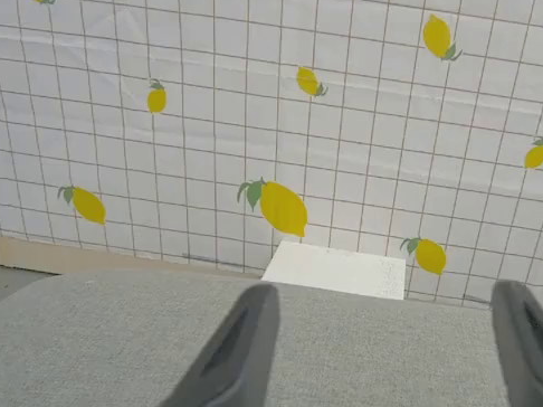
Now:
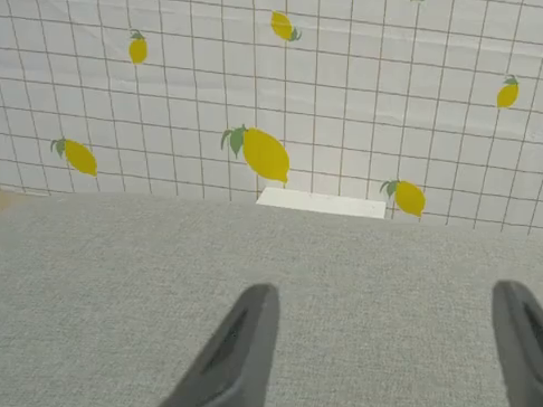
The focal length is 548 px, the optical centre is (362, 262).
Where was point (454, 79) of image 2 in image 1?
[481, 139]
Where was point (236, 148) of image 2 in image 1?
[253, 201]
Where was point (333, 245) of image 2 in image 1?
[395, 346]
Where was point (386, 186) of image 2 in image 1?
[406, 243]
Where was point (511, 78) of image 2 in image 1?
[540, 140]
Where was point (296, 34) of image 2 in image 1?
[322, 89]
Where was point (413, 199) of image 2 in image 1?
[434, 257]
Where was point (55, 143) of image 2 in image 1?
[63, 190]
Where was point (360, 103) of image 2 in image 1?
[384, 160]
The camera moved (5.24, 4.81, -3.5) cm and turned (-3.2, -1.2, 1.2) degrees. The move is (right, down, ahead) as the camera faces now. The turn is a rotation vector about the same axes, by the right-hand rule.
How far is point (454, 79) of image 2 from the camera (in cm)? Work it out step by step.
Match in image 1: (481, 139)
Lens distortion: small
With the camera's turn undone = (481, 139) rotated by (3.2, 1.2, -1.2) degrees = (492, 103)
Parallax in x = 492 - 454 = 38 px
Pixels from centre = 492 - 362 = 130 px
Depth = (focal length × move right - pixels from centre × move ahead) / parallax = (548 × 5.24 - 130 × (-3.5)) / 38 = (2871.52 - (-455)) / 38 = 3326.52 / 38 = 87.5 cm
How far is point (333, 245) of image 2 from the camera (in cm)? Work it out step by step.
Match in image 1: (395, 346)
Lens distortion: small
With the camera's turn undone = (395, 346) rotated by (3.2, 1.2, -1.2) degrees = (408, 314)
Parallax in x = 408 - 333 = 75 px
Pixels from centre = 408 - 362 = 46 px
Depth = (focal length × move right - pixels from centre × move ahead) / parallax = (548 × 5.24 - 46 × (-3.5)) / 75 = (2871.52 - (-161)) / 75 = 3032.52 / 75 = 40.4 cm
